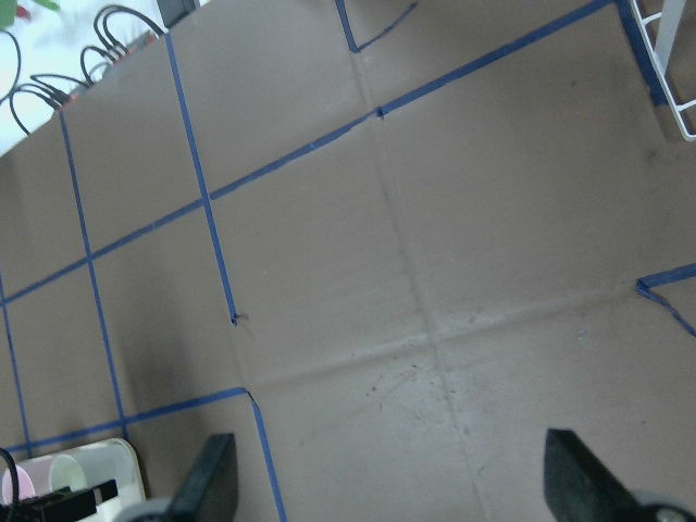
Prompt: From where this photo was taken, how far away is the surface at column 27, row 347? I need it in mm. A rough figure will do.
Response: 816

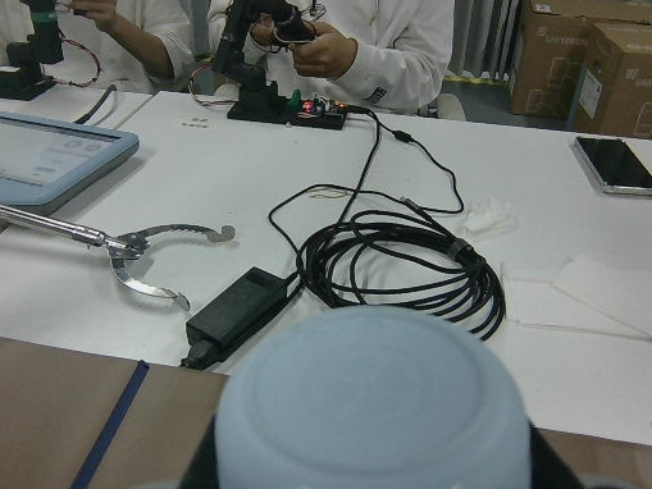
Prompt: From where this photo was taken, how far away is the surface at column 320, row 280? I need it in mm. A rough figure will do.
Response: 651

